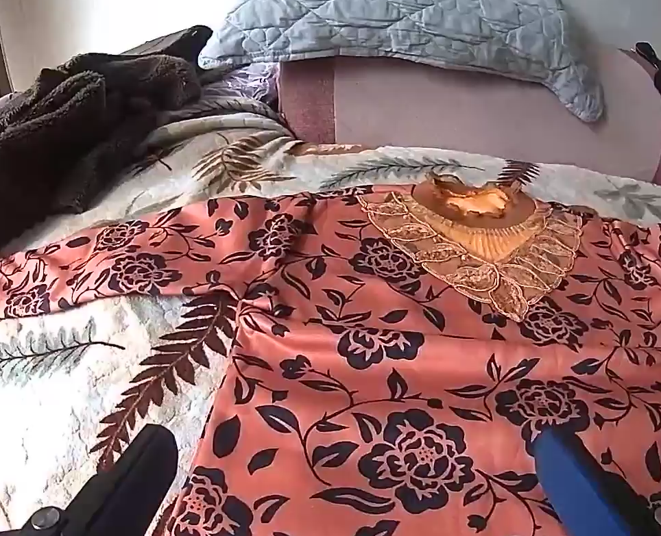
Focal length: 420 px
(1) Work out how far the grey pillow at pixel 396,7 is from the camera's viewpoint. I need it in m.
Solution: About 0.510 meters.
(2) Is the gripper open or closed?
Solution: The gripper is open.
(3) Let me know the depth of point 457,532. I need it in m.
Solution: About 0.209 meters.
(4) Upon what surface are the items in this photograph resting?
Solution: The items are resting on a bed covered with a pale, leaf-patterned blanket.
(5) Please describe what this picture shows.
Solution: A coral-coloured garment with a dark floral print and a gold lace collar is spread out on a bed, with dark brown fleecy fabric to the left, a grey quilted item behind it, and two gripper jaws in the foreground.
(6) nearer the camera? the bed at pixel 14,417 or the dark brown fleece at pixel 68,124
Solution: The bed.
